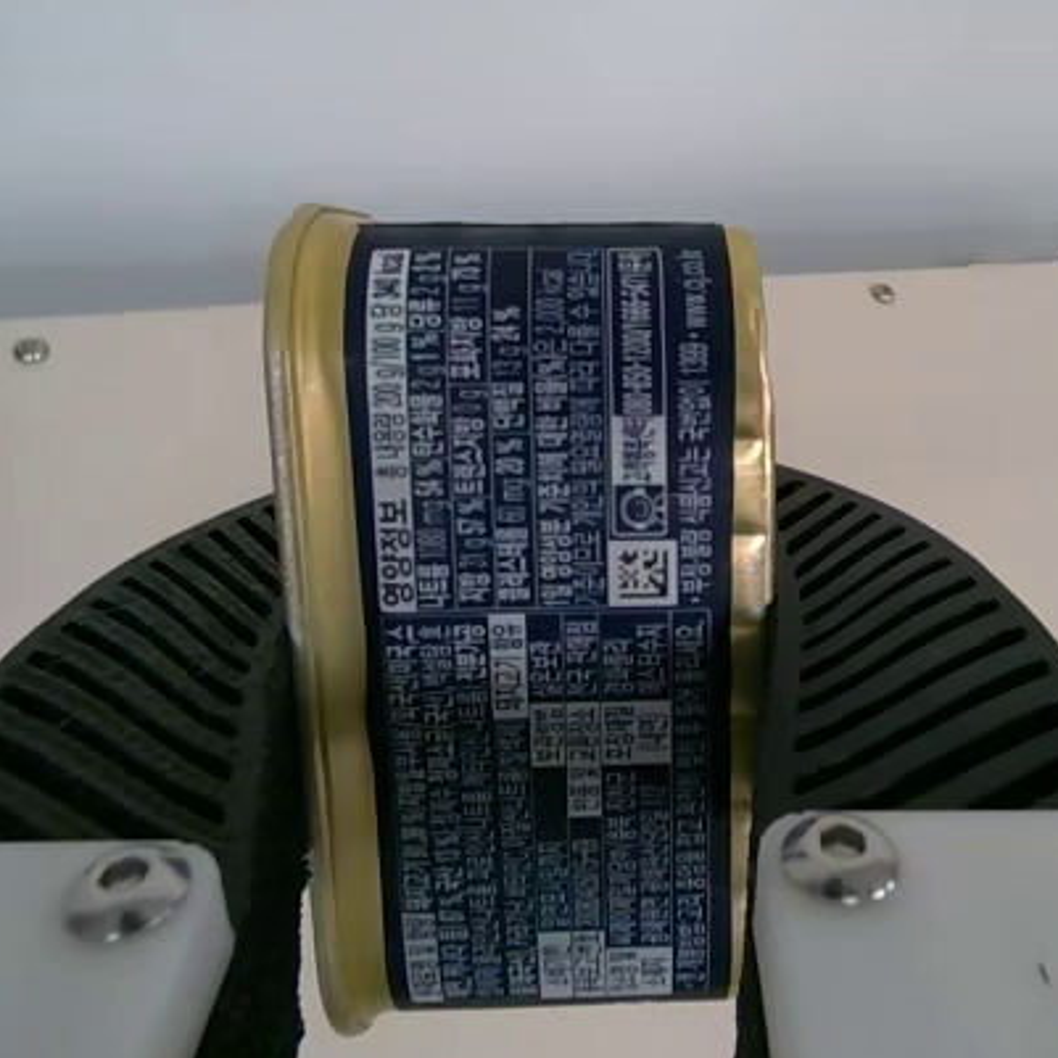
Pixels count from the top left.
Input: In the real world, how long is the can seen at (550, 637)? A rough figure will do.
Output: Around 8 cm.
